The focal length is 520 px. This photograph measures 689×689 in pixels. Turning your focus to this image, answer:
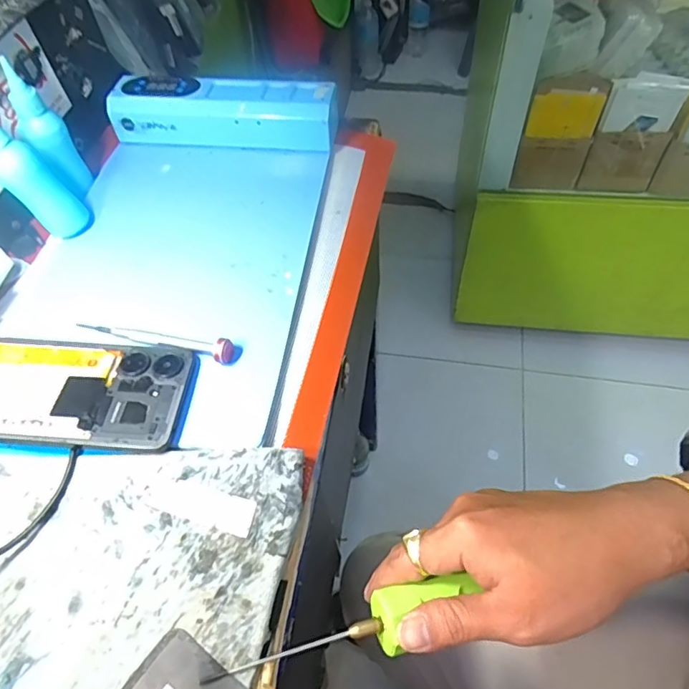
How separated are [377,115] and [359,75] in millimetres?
180

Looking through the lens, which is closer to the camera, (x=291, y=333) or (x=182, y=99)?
(x=291, y=333)

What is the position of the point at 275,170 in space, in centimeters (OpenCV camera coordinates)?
(-6.4, -16.1, 48.6)

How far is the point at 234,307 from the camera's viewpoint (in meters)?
0.403

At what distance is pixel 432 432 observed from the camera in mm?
1372

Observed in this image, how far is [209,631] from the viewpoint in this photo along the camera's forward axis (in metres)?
0.280

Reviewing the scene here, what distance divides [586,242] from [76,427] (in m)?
1.035

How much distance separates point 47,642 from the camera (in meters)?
0.281

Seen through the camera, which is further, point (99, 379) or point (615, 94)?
point (615, 94)

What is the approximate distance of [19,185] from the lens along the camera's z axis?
1.315ft

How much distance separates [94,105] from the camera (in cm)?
51.5

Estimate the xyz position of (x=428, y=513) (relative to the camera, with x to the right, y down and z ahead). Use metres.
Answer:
(0.221, 0.443, 1.379)

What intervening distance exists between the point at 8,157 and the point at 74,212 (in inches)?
2.36

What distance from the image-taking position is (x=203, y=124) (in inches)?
19.22

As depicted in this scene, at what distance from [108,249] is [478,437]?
1.130 m

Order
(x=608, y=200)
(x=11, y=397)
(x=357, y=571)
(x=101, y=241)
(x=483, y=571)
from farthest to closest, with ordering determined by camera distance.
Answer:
1. (x=608, y=200)
2. (x=357, y=571)
3. (x=101, y=241)
4. (x=11, y=397)
5. (x=483, y=571)

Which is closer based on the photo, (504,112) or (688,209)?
(504,112)

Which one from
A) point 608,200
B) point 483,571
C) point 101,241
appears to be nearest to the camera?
point 483,571

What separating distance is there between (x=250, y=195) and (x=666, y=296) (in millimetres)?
1083

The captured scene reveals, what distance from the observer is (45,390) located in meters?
0.349

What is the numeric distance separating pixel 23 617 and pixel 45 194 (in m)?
0.301

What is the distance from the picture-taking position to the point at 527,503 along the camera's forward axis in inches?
11.65

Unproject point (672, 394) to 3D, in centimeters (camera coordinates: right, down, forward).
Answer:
(79.6, 12.3, 127.4)
